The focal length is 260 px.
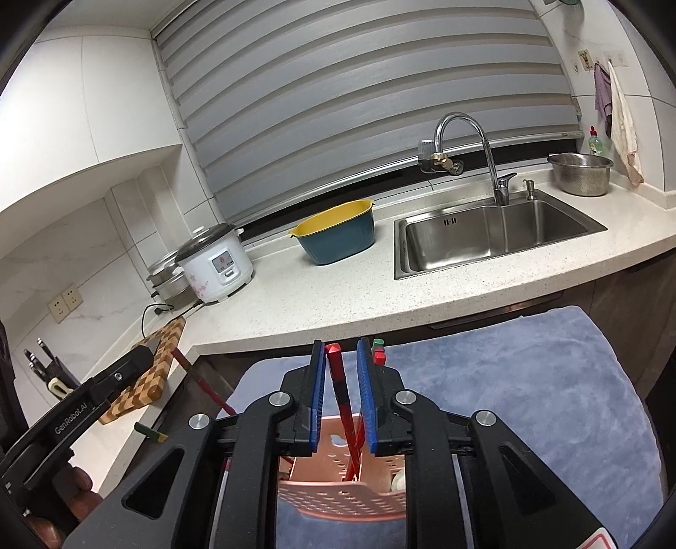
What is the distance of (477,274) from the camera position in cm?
45.4

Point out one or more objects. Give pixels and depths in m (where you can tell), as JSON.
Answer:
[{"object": "knife block", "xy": [51, 369]}, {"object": "bright red chopstick", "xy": [340, 393], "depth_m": 0.132}]

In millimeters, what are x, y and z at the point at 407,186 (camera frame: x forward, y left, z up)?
(945, -265, 381)

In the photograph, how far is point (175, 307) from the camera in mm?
937

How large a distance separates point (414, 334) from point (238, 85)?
110.9 centimetres

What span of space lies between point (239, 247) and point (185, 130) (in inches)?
27.26

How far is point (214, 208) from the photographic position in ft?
3.54

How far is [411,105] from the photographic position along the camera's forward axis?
753 millimetres

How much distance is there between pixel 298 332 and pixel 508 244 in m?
0.76

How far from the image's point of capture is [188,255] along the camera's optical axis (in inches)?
29.61

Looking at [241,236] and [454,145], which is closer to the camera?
[454,145]

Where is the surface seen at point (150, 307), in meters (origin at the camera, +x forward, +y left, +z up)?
(1.030, 0.923, -0.113)

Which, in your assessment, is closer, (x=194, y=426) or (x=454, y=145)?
(x=194, y=426)

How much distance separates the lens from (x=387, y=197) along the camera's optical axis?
95.5cm

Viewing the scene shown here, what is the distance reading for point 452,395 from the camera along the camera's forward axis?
0.31m

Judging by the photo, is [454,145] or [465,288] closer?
[465,288]

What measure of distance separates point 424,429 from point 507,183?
35.41 inches

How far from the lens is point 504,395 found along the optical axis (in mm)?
272
